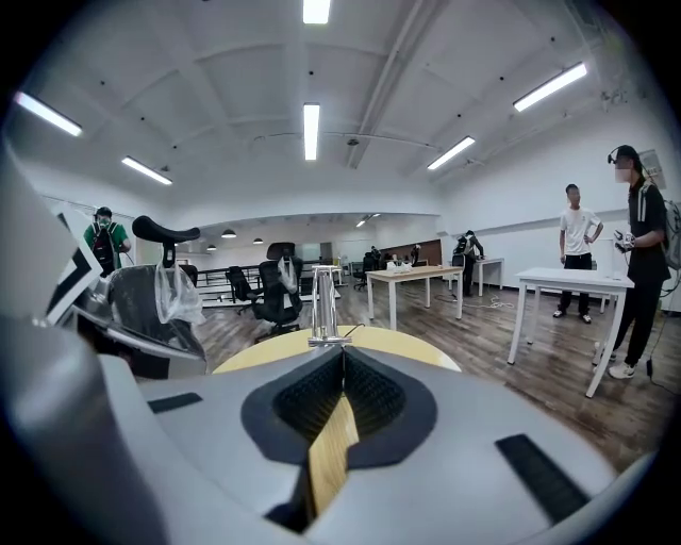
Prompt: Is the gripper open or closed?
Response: Closed, tips together

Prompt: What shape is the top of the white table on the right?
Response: The white tabletop is rectangular.

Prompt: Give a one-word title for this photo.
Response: Workspace

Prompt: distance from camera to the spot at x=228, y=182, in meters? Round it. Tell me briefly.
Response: It's 3.3 meters away.

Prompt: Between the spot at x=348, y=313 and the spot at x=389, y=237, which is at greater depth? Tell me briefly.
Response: The spot at x=389, y=237 is further away.

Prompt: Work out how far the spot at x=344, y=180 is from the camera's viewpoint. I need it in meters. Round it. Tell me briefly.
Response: Looks like 3.8 meters.

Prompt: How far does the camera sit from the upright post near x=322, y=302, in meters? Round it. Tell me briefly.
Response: I'd say 0.3 meters.

